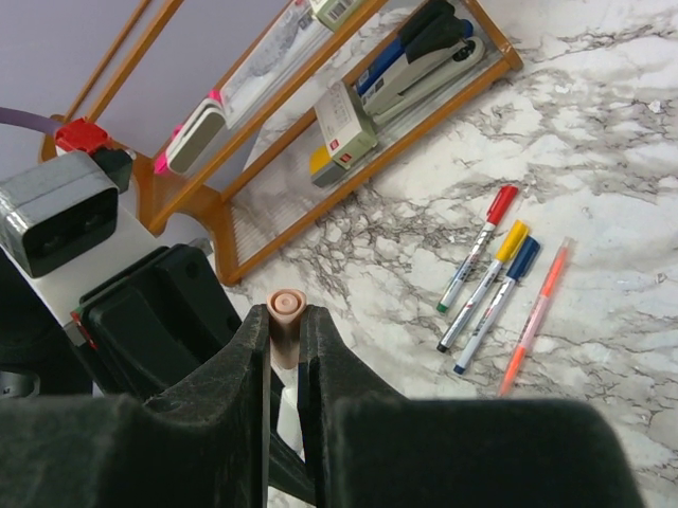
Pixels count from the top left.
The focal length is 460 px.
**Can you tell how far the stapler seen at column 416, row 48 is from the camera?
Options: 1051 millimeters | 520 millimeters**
520 millimeters

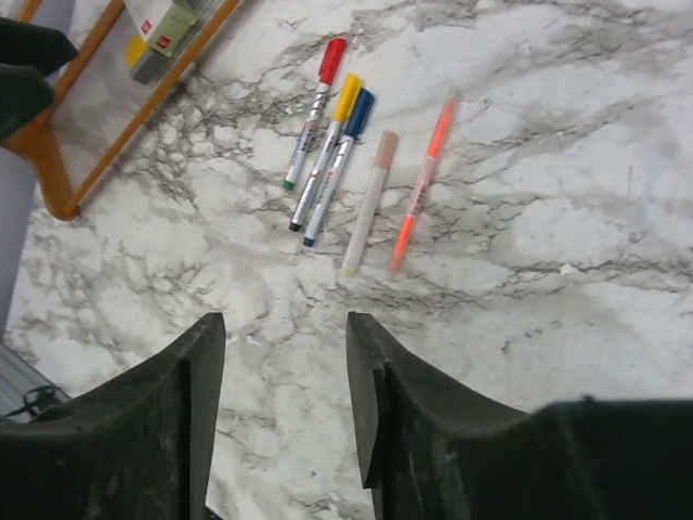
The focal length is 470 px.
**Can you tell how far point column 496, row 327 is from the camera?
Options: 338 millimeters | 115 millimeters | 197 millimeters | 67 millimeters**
338 millimeters

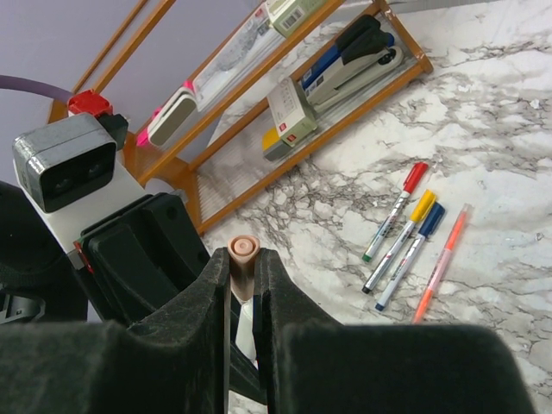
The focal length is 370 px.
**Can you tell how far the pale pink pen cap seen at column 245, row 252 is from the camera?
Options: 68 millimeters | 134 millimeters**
134 millimeters

